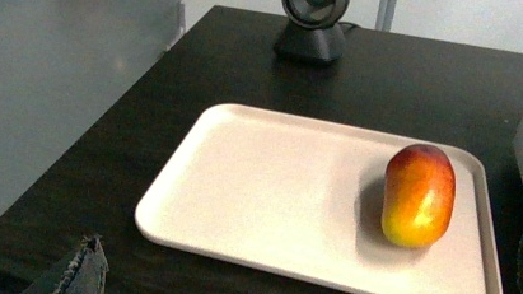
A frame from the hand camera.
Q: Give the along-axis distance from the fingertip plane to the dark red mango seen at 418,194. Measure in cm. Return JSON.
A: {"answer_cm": 25.9}
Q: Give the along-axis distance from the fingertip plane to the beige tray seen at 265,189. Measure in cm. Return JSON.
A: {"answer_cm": 32.1}
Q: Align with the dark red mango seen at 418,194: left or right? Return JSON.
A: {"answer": "right"}
